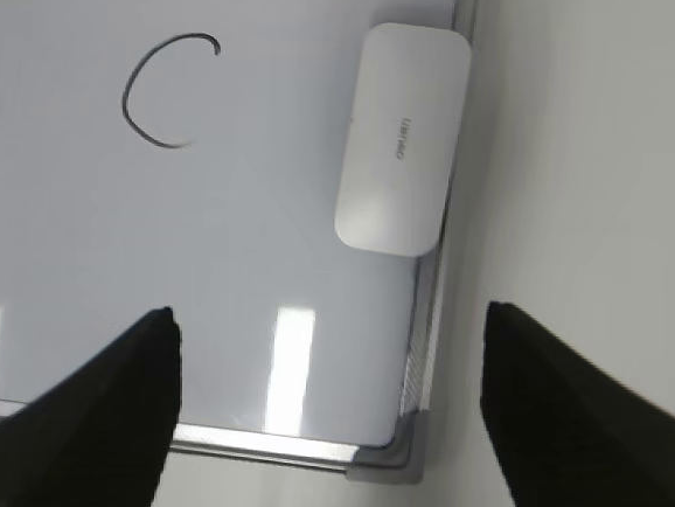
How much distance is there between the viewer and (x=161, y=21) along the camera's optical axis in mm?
349

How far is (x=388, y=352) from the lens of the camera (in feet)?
1.16

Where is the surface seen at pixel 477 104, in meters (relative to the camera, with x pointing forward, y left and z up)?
(0.349, -0.086, 0.091)

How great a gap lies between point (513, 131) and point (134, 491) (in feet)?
1.02

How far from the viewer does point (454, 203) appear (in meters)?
0.35

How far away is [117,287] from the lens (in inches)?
14.19

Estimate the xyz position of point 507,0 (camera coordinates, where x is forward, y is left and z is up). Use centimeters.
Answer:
(34.4, -10.3, 15.4)

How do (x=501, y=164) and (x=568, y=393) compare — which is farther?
(x=501, y=164)

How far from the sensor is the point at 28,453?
7.2cm

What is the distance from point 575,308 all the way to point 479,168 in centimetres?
10.3

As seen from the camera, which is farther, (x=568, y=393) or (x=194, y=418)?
(x=194, y=418)

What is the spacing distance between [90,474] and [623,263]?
34.1 centimetres

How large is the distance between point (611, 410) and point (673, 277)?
317mm

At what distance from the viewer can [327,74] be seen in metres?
0.35

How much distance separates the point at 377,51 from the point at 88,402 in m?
0.30

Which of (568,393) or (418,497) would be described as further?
(418,497)

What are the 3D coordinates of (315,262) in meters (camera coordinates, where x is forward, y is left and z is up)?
(0.353, 0.013, -0.005)

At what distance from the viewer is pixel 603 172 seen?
34.9 cm

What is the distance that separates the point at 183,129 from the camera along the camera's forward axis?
0.35 m

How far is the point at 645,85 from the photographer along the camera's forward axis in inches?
13.54

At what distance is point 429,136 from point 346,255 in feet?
0.29
